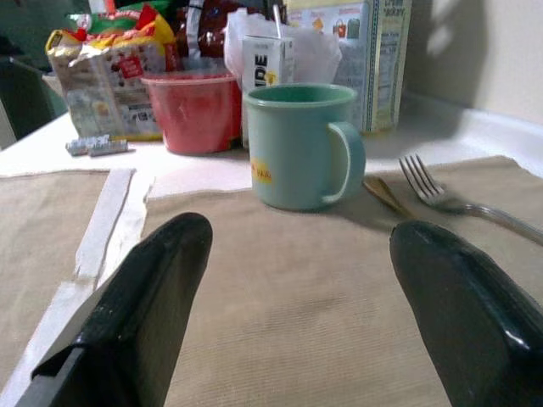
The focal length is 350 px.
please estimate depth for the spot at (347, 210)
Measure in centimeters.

Maybe 25.1cm.

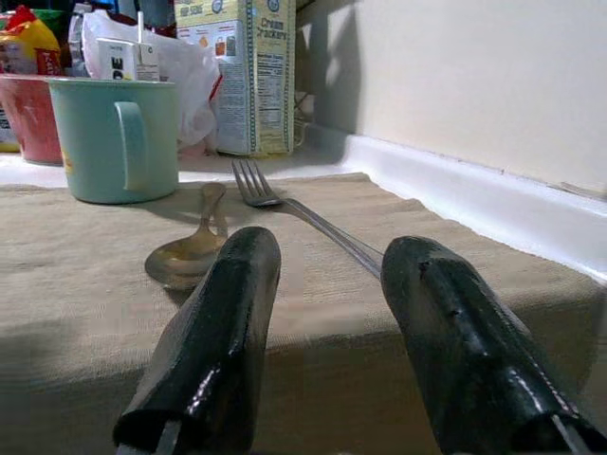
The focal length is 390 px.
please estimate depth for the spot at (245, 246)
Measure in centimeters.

Maybe 8.4cm.

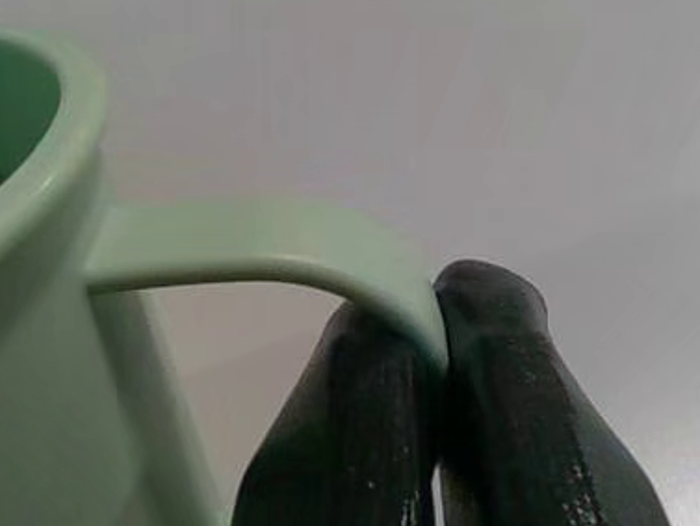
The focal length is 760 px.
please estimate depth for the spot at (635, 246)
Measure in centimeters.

Maybe 16.0cm.

